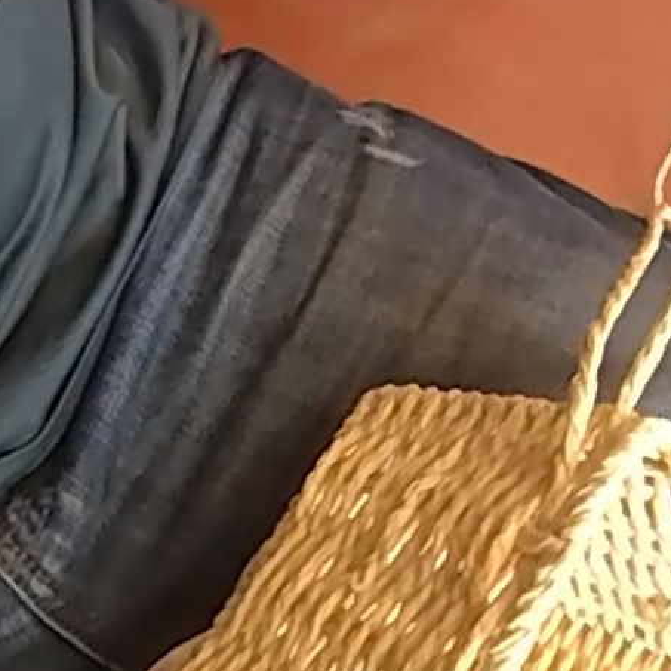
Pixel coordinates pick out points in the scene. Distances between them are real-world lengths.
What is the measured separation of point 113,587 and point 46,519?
0.037 m

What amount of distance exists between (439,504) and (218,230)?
14.5 centimetres

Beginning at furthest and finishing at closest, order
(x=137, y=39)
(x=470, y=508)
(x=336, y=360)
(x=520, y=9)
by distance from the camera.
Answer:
(x=520, y=9) > (x=137, y=39) > (x=336, y=360) > (x=470, y=508)

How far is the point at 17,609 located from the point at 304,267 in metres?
0.144

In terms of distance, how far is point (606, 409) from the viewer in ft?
0.926

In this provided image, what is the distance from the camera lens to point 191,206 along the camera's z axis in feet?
1.285

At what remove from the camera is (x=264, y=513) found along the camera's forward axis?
368 mm

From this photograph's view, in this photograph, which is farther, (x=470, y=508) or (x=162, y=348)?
(x=162, y=348)

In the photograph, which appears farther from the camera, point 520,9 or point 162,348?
point 520,9

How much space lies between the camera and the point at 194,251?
38.4cm

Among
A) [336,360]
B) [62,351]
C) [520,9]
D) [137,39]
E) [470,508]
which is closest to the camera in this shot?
[470,508]

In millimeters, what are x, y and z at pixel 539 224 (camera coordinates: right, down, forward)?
(72, -39, 384)

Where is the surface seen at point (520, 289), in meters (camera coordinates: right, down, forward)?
(0.062, -0.016, 0.367)

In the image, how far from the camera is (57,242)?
1.142 feet

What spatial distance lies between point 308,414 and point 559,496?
116mm

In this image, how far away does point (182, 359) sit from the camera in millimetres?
369

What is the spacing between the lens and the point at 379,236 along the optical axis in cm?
38.2

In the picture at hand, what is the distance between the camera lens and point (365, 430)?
0.329 meters

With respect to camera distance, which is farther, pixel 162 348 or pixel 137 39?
pixel 137 39

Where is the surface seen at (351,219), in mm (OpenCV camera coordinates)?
(6, -41, 386)

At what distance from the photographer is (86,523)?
0.342 m

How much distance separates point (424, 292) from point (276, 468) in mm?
77

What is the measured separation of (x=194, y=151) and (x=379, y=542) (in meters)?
0.175
